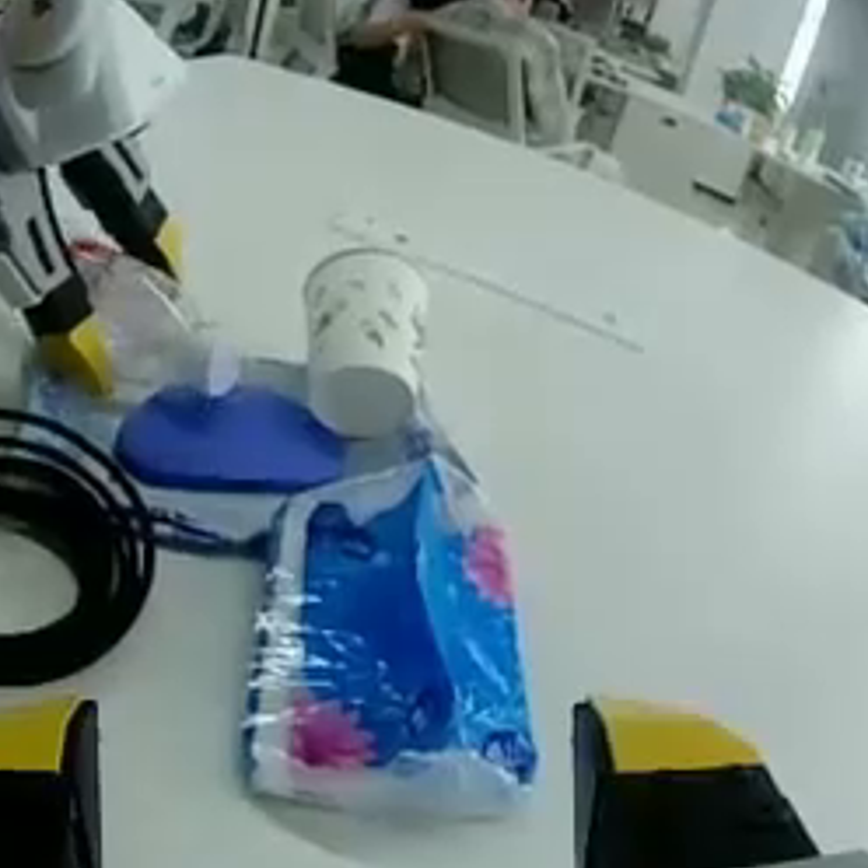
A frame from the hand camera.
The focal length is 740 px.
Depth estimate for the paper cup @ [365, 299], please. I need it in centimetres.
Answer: 37.2 centimetres.
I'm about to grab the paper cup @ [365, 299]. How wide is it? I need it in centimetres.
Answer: 5.6 centimetres.
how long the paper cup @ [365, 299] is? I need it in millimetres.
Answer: 99 millimetres.
